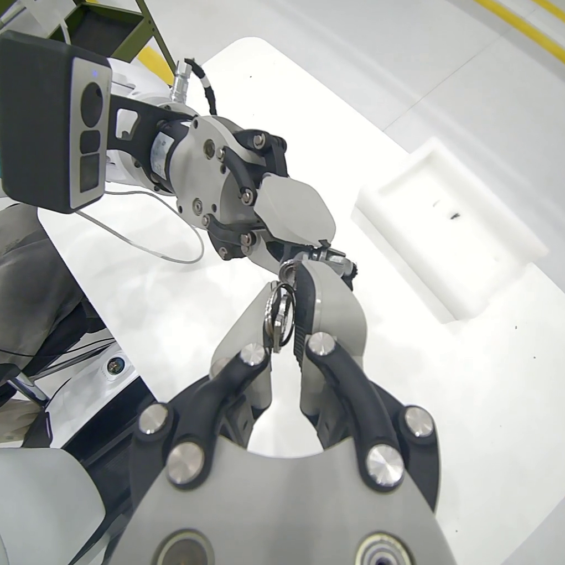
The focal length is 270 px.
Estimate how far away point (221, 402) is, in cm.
6.8
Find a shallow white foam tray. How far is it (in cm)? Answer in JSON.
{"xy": [446, 232], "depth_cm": 42.6}
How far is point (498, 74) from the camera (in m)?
1.236
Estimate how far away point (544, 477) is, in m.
0.348
